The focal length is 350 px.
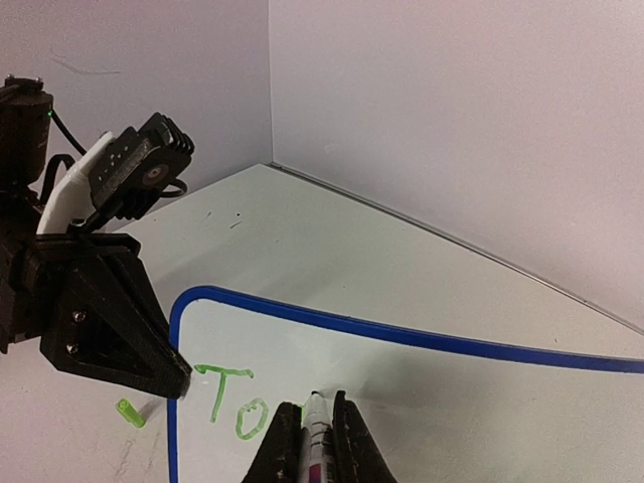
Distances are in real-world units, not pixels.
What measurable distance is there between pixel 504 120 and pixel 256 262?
41.0 centimetres

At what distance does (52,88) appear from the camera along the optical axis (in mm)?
377

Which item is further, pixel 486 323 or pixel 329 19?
pixel 329 19

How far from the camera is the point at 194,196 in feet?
2.060

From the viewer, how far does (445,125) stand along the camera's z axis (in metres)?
0.495

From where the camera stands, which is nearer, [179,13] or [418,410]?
[418,410]

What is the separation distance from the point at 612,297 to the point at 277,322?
54.8 centimetres

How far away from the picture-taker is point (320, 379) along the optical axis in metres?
0.130

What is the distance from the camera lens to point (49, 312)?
0.448ft

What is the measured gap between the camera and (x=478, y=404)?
0.120m

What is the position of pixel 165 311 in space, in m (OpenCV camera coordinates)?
(-0.181, 0.085, 0.392)

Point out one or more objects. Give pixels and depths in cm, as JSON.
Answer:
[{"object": "white marker", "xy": [318, 443], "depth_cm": 7.2}]

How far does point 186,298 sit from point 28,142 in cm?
14.4

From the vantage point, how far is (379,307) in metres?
0.405

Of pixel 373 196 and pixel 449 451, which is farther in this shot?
pixel 373 196

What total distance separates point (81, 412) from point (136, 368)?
0.219m

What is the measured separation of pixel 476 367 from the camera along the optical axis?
0.120m

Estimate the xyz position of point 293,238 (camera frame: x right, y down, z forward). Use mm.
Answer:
(-31, -4, 520)
